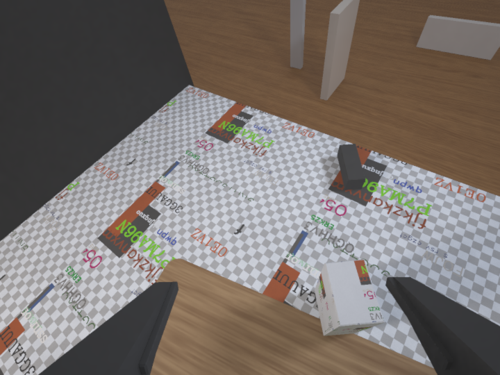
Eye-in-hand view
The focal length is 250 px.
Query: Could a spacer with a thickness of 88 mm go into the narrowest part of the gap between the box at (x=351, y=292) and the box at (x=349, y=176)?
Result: Yes.
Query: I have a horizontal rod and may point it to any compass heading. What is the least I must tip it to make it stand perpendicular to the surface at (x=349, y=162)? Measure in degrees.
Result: 90°.
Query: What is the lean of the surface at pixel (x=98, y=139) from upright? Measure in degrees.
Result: 0°.
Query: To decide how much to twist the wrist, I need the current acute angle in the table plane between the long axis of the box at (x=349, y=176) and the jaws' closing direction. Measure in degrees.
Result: 88°.
